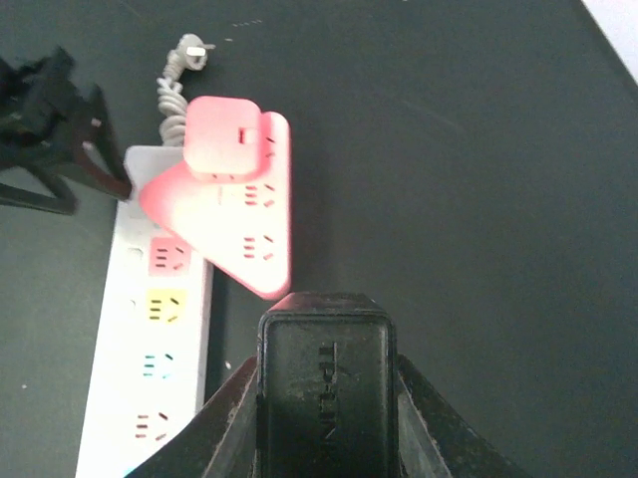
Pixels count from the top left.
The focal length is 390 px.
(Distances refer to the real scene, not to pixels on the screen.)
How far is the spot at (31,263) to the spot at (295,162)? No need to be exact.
Around 10 in
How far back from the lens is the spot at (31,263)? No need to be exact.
Around 13 in
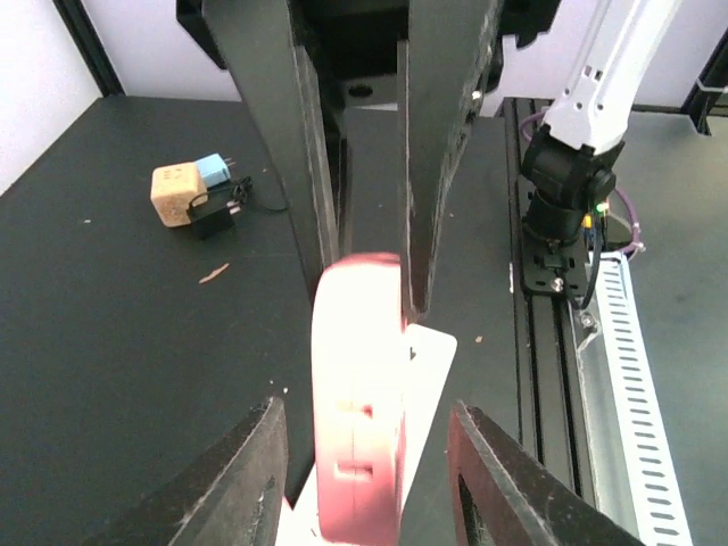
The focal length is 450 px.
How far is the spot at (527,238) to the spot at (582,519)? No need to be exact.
Around 20 in
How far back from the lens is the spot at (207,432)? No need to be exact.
Around 16 in
